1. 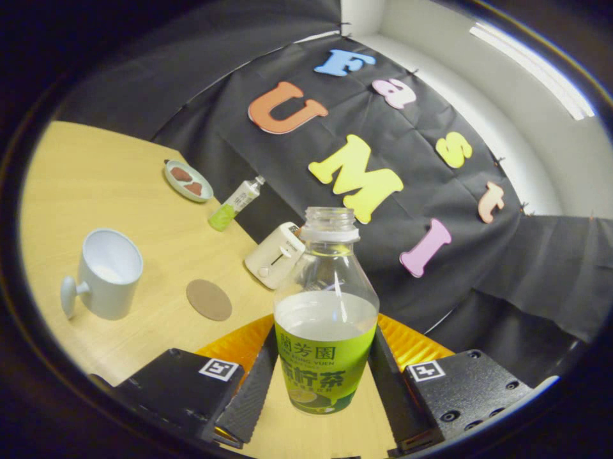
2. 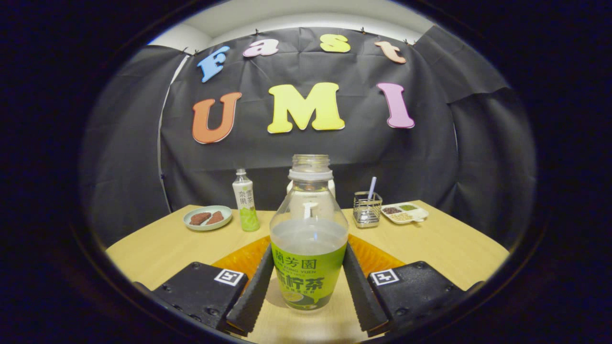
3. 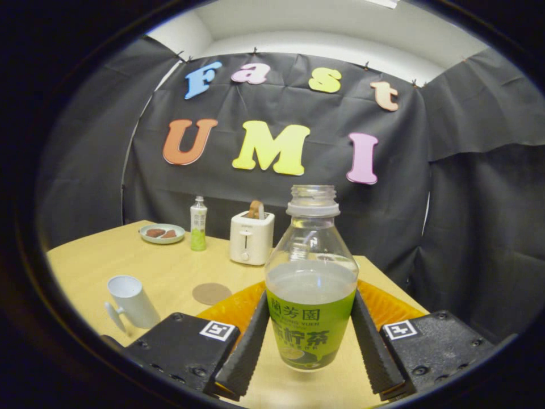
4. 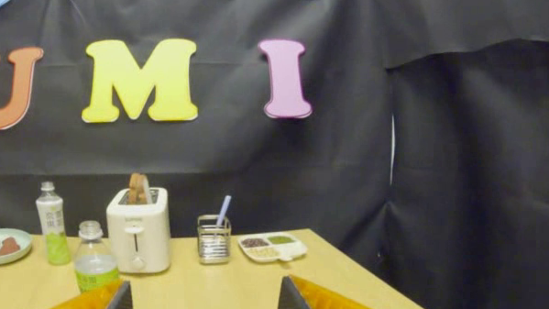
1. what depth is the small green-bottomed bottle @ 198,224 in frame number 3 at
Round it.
Roughly 60 cm.
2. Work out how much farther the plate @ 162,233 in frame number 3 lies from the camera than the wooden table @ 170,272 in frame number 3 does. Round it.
About 23 cm.
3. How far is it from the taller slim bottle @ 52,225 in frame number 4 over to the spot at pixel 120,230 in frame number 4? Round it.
Approximately 16 cm.
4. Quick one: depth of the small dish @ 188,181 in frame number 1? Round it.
The depth is 56 cm.
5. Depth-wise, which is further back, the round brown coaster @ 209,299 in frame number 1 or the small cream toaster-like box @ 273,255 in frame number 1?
the small cream toaster-like box
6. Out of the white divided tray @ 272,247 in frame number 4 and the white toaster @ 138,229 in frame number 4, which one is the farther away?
The white divided tray is the more distant one.
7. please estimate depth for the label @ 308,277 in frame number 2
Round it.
9 cm from the camera.
